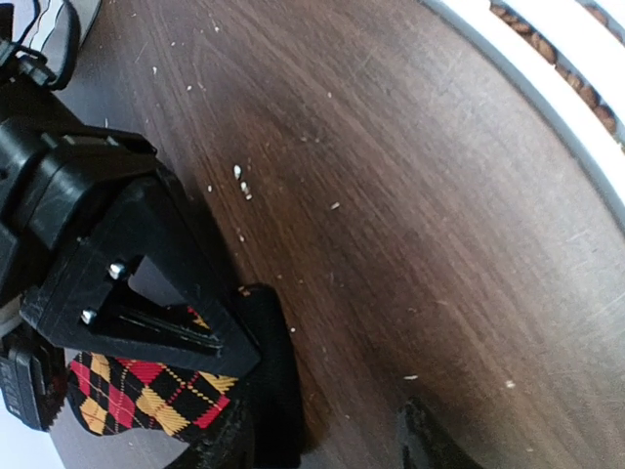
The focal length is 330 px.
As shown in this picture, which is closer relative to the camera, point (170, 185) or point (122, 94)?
point (170, 185)

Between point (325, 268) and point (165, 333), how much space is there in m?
0.064

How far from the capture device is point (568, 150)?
79 mm

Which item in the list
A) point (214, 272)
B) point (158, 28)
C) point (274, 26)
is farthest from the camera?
point (158, 28)

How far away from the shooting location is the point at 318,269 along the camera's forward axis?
118mm

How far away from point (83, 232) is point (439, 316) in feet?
0.362

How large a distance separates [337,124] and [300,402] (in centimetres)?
10.8

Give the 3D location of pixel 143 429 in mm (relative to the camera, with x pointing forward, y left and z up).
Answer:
(184, 125, -130)

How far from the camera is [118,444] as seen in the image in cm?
20.8

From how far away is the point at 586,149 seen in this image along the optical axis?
76mm

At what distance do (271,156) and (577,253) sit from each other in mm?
115

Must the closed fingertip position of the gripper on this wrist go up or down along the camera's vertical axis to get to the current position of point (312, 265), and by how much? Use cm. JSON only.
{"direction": "up", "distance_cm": 4.5}

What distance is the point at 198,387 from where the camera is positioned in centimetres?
13.9

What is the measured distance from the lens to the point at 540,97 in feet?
0.267

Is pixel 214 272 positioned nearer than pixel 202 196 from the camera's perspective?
Yes

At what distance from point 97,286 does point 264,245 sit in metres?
0.066

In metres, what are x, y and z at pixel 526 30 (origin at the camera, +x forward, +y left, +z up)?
(0.081, -0.070, 0.073)

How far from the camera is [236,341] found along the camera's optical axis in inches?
4.40

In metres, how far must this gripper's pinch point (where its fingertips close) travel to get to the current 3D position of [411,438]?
0.032

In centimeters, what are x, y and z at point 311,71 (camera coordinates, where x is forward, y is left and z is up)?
(11.9, 0.4, 6.8)

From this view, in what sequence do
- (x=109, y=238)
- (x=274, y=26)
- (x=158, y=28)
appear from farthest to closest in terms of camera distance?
(x=158, y=28) > (x=274, y=26) > (x=109, y=238)

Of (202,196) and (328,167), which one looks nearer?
(328,167)

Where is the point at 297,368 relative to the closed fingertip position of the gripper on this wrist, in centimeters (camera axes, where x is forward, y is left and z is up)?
(3.0, 1.0, 0.4)

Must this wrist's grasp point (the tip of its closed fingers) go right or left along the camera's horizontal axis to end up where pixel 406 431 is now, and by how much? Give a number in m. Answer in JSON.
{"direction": "right", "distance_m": 0.021}

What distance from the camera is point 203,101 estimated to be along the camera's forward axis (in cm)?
14.6

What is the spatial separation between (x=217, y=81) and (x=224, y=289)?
0.337 feet

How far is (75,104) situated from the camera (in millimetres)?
236
